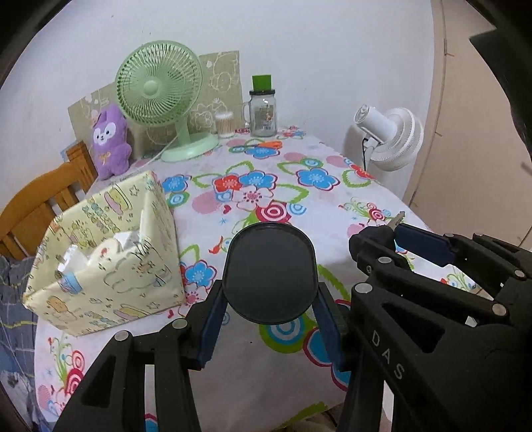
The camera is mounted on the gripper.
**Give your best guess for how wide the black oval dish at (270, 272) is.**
The black oval dish at (270, 272) measures 5.5 centimetres across.

